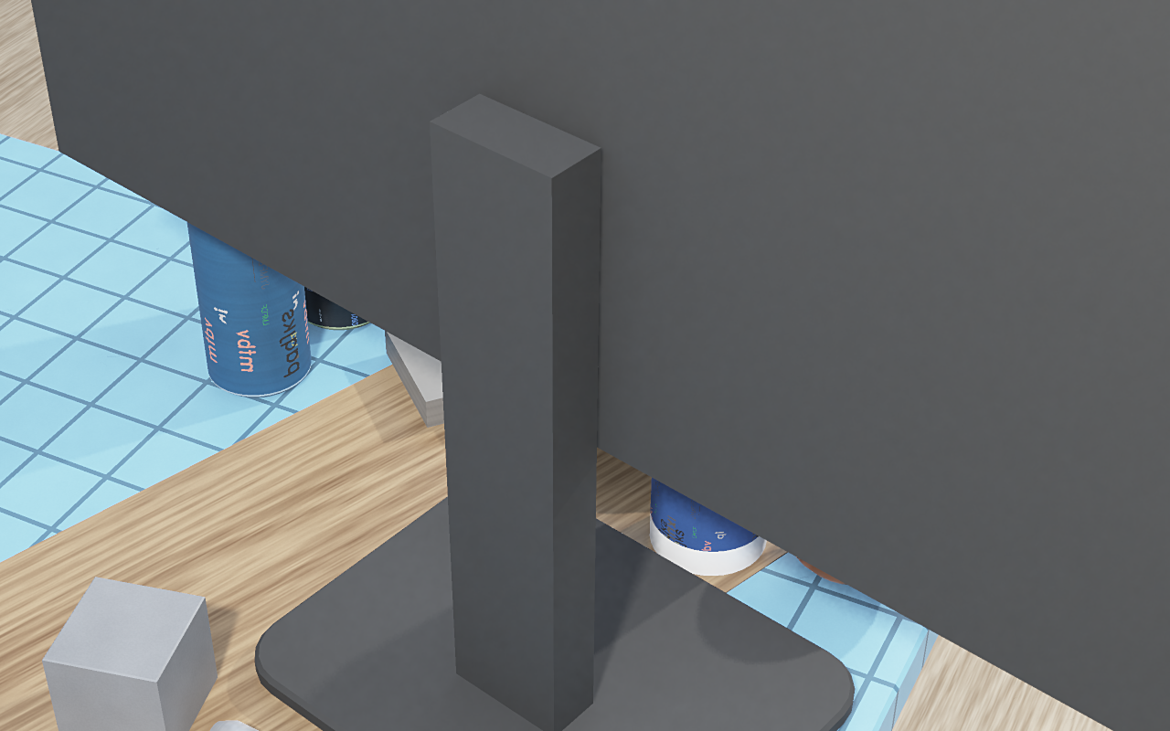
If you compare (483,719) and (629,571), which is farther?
(629,571)

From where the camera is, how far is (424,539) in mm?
886

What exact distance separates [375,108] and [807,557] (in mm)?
229

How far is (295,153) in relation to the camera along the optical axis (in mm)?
764

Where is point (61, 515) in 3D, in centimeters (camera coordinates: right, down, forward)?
(-24.7, 7.1, 91.3)

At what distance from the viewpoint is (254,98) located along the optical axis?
76.5cm

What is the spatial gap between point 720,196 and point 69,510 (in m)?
0.432

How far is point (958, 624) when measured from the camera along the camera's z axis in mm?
640

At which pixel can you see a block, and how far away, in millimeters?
(131,660), 772 millimeters

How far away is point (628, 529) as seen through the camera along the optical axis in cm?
90.8

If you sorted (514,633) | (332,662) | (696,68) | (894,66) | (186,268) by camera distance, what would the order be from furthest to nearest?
(186,268) → (332,662) → (514,633) → (696,68) → (894,66)

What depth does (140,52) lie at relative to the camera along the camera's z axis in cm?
80.4

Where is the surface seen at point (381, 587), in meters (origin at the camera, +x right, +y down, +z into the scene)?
(-0.091, 0.099, 0.861)

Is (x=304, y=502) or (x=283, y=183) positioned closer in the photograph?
(x=283, y=183)

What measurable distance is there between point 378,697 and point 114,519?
0.596 ft

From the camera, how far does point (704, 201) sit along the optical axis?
62.5 cm

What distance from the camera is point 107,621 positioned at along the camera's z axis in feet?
2.587
